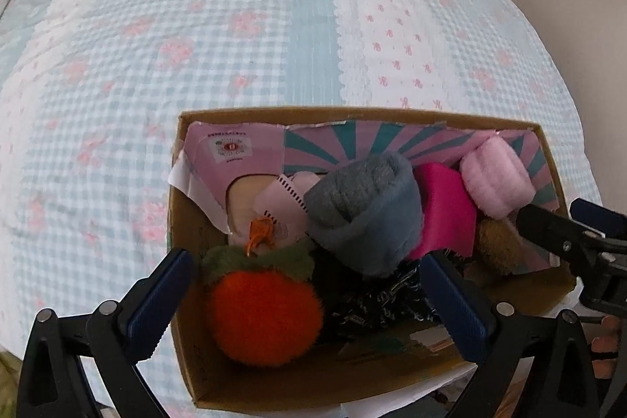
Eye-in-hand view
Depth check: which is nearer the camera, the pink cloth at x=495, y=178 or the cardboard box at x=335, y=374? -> The cardboard box
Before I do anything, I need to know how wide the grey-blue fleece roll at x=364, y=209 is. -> Approximately 88 millimeters
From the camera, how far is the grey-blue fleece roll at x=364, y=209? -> Approximately 184 millimeters
